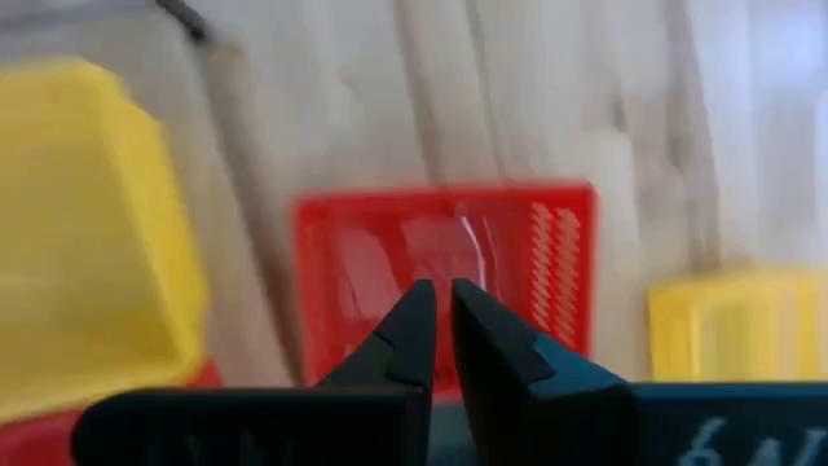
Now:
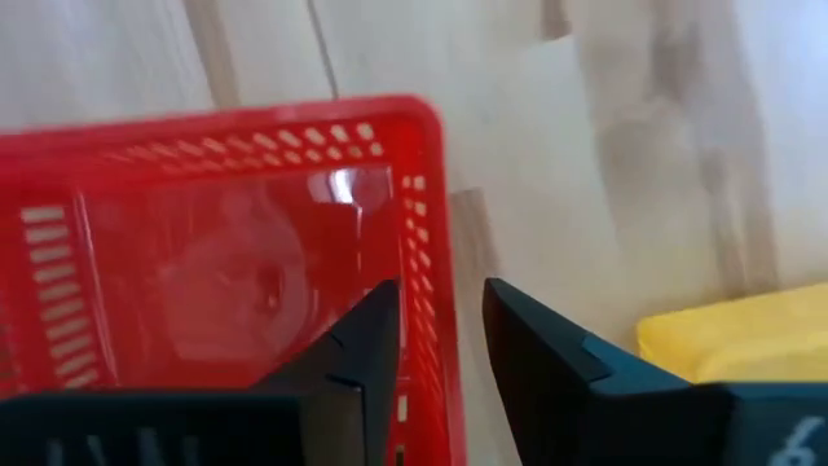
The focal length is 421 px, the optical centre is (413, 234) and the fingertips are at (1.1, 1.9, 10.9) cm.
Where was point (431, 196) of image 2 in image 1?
[583, 231]
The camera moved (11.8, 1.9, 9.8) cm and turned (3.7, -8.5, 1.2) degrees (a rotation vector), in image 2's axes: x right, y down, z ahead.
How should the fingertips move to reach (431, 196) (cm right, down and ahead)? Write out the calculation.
Match in image 1: (583, 231)
Lens distortion: small
Corrected for the turn = (583, 231) rotated by (-3.7, 8.5, -1.2) degrees = (661, 255)
Parallax in x = 661 − 431 = 230 px
Pixels from centre = 661 − 413 = 248 px
Depth = (focal length × move right − pixels from centre × move ahead) ÷ parallax = (421 × 11.8 − 248 × 9.8) ÷ 230 = (4967.8 − 2430.4) ÷ 230 = 2537.4 ÷ 230 = 11.0 cm
Right of the camera = (x − centre x) × depth ÷ focal length = (431 − 413) × 11.0 ÷ 421 = 0.5 cm
Down from the camera = (y − centre y) × depth ÷ focal length = (196 − 234) × 11.0 ÷ 421 = -1.0 cm
Offset = (right, down, depth) − fingertips = (0.5, -1.0, 11.0) − (1.1, 1.9, 10.9) = (-0.6, -2.9, 0.1) cm
Between the fingers? no
